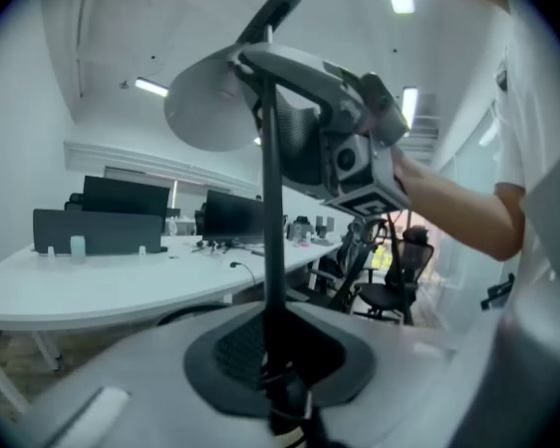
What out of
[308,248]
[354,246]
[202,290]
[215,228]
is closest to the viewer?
[202,290]

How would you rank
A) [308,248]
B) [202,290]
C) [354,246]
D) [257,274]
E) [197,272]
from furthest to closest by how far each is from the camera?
[354,246], [308,248], [257,274], [197,272], [202,290]

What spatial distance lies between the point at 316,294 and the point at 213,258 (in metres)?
0.935

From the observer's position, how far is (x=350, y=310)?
33.65 inches

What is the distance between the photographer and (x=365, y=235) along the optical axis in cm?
78.0

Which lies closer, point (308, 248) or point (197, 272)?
point (197, 272)

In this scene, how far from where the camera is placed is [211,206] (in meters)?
1.030

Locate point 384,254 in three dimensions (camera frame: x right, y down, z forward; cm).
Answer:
(255.7, 72.6, 325.2)

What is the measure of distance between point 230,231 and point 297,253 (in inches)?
26.85

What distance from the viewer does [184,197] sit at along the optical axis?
12.206 ft

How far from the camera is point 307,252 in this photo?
156.6 centimetres

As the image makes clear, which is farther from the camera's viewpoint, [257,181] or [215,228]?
[257,181]

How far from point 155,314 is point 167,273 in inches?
10.31

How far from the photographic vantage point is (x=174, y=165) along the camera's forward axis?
2.981m

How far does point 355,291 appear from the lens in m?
0.922

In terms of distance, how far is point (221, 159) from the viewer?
13.204 feet

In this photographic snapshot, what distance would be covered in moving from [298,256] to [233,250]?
0.585m

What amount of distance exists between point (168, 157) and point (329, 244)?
12.801 ft

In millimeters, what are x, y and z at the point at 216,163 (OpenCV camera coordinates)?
(-1775, -1751, 3920)

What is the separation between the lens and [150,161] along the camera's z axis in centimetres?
252.4

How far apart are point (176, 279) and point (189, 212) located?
397.3 cm

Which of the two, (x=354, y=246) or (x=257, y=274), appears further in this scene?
(x=354, y=246)

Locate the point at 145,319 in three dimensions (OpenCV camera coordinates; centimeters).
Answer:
(-47.3, 33.6, 35.7)
